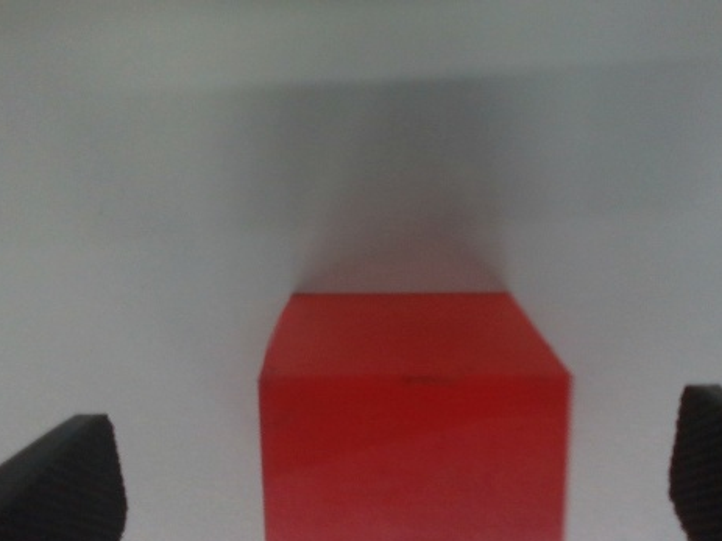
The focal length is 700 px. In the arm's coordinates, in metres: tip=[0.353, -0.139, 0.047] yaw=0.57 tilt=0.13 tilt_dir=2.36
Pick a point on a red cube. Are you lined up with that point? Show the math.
Red cube: at (410, 421)
Spot straight below the gripper: (394, 453)
Error right in the image ≈ 0.003 m
Error up in the image ≈ 0.010 m
Image right, in the arm's axes = (cos(yaw), sin(yaw)) = (cos(0.57), sin(0.57)) = (0.842, 0.540)
Image up, in the arm's axes = (-sin(yaw), cos(yaw)) = (-0.540, 0.842)
Move = error right × image right + error up × image up = 0.003 × (0.842, 0.540) + 0.010 × (-0.540, 0.842) = (-0.003, 0.010) m
New position = tip + move = (0.353, -0.139) + (-0.003, 0.010) = (0.350, -0.129) m
Distance to move = √((-0.003)² + 0.010²) = 0.010 m
Lined up (within 0.02 m)? 0.010 < 0.02, so yes
